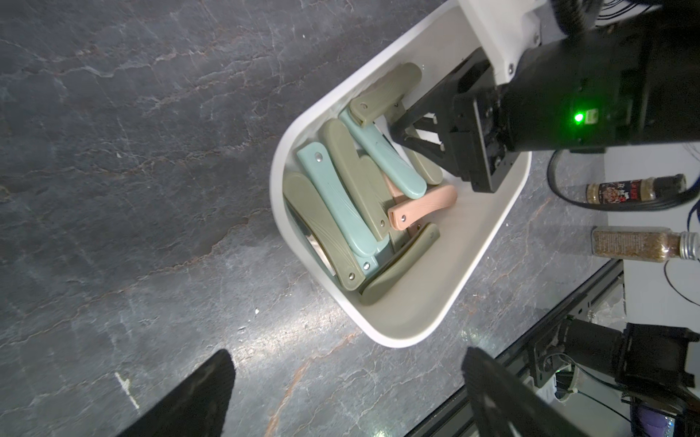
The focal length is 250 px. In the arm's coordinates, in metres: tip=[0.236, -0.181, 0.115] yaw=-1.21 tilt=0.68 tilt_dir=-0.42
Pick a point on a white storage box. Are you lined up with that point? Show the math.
White storage box: at (407, 314)
Where the gripper would land if lowered vertically: (277, 290)
Gap right in the image: about 0.087 m
Gap up in the image: about -0.018 m
Image right, in the arm's axes = (cos(yaw), sin(yaw)) = (cos(-1.21), sin(-1.21)) = (0.353, -0.936)
Image up, in the arm's axes = (-sin(yaw), cos(yaw)) = (0.936, 0.353)
Move = gap right * image right + gap up * image up = 0.087 * (0.353, -0.936) + (-0.018) * (0.936, 0.353) = (0.014, -0.088) m
New position = tip + move = (0.236, -0.181) + (0.014, -0.088) = (0.250, -0.269) m
Length of the move = sqrt(0.014^2 + (-0.088)^2) = 0.089 m
Lined up (within 0.02 m)? 0.089 >= 0.02, so no
